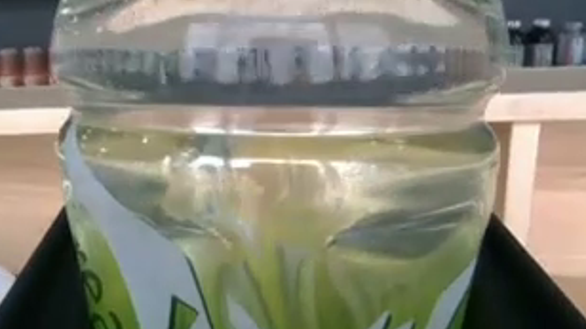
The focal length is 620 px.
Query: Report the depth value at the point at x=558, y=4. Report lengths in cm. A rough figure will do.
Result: 185 cm
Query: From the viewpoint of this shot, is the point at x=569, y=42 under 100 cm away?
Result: nope
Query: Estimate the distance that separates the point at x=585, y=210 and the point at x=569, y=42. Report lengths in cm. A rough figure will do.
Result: 148 cm
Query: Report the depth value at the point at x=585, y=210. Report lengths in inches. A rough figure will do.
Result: 20 in
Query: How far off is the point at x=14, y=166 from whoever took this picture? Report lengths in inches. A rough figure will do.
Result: 21 in
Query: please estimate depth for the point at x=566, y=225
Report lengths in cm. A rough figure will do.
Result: 50 cm
